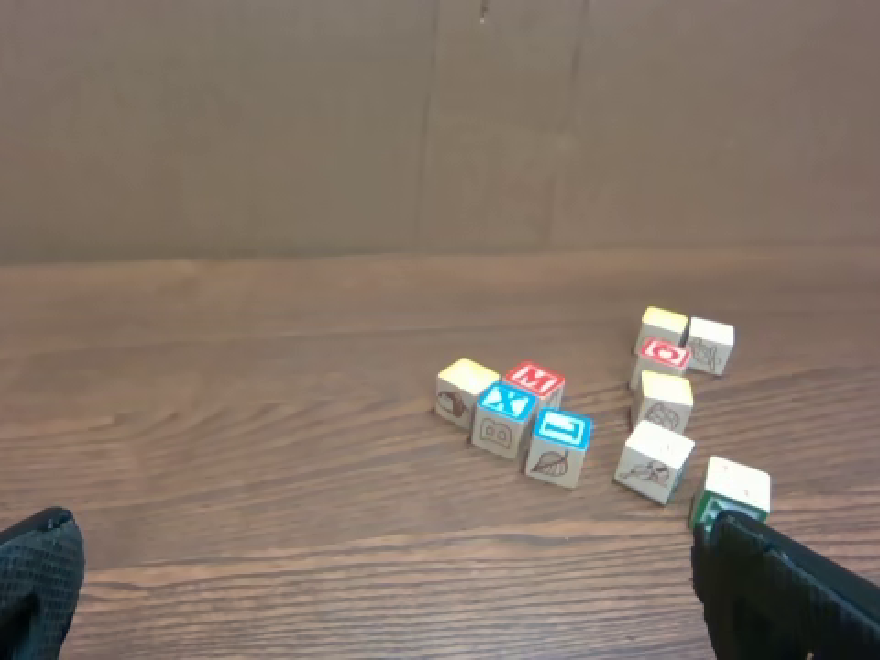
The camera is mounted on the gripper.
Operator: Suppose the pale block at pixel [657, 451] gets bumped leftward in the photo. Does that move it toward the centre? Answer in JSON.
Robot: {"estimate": "yes"}
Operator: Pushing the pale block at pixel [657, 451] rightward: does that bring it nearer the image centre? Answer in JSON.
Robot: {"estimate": "no"}
